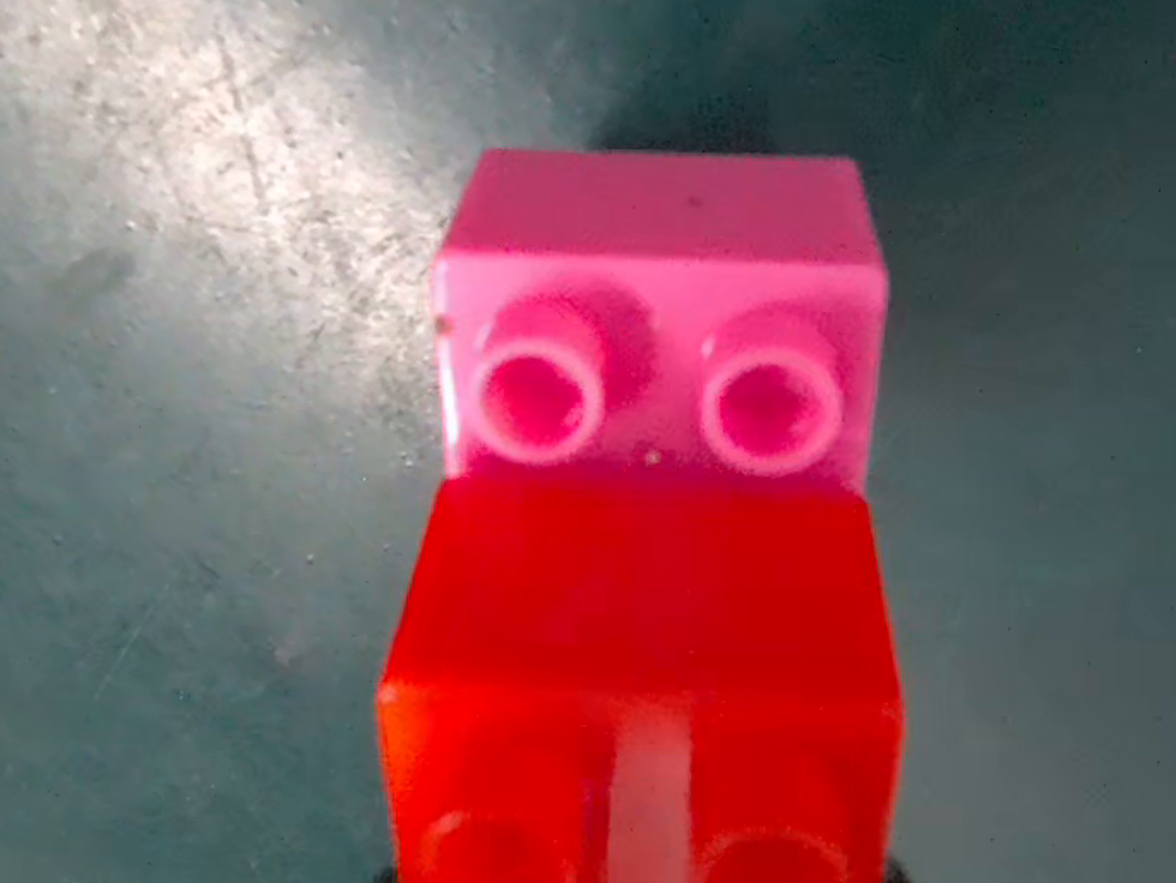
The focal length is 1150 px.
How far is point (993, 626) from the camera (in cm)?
21.1
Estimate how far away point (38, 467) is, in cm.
21.1
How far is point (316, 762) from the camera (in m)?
0.238
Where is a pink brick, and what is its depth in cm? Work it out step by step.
Position in the image: (654, 294)
Opposite edges: (436, 309), (881, 326)
Apparent size = sqrt((881 - 436)**2 + (326 - 309)**2) = 445 px
Actual size ~ 3.3 cm
Depth = focal length * actual size / apparent size = 1150 * 3.3 / 445 = 8.5 cm
